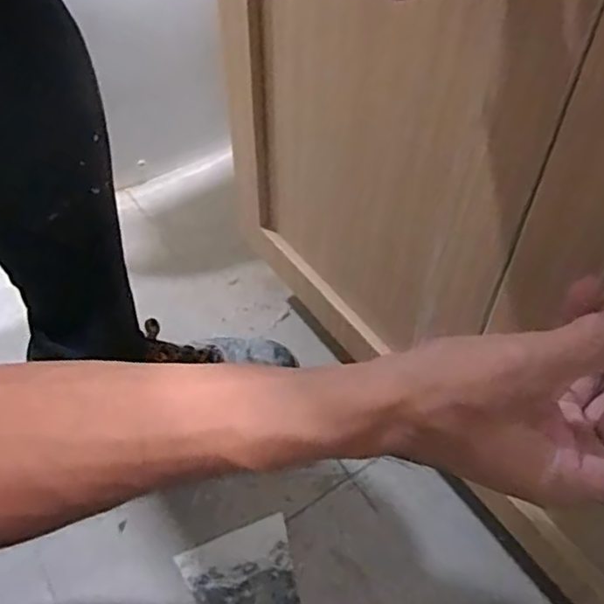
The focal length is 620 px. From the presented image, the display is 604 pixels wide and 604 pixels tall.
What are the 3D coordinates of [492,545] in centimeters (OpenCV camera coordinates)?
(18.6, 23.7, 63.9)

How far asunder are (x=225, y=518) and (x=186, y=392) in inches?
15.71

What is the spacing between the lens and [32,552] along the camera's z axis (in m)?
0.63

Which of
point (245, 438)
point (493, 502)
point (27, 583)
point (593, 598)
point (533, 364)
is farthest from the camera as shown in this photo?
point (27, 583)

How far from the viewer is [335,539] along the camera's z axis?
646 millimetres

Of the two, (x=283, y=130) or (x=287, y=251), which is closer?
(x=283, y=130)

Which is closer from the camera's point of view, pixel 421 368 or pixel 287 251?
pixel 421 368

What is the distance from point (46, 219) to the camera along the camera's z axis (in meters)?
0.50

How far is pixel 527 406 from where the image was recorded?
257 millimetres

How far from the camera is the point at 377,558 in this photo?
0.64 meters

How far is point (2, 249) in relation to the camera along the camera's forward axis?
0.51 metres

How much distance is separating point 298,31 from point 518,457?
35.9cm

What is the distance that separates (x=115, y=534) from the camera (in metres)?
0.64

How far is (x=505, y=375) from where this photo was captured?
254 mm

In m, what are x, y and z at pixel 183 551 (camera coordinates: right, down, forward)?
(-0.117, 0.243, 0.634)

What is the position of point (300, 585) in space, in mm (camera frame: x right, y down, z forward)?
(-2, 267, 619)

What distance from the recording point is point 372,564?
632mm

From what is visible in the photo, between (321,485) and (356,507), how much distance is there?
0.04 meters

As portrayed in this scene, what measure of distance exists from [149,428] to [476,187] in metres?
0.24

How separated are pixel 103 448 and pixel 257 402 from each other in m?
0.07

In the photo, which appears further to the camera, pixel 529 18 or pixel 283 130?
pixel 283 130

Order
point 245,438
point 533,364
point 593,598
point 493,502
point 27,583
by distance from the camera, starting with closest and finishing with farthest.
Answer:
point 533,364, point 245,438, point 593,598, point 493,502, point 27,583

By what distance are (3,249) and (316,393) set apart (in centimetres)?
35.3
